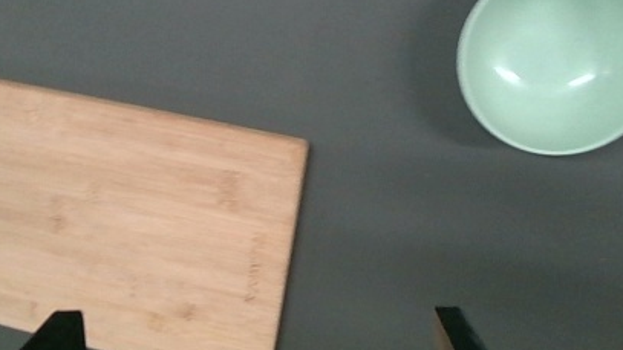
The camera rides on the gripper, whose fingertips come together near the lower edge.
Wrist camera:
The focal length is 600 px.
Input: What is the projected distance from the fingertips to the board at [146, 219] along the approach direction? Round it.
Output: 14 in.
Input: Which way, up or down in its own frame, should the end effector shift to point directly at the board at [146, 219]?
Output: Down.
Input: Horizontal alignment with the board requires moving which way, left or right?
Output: Left.
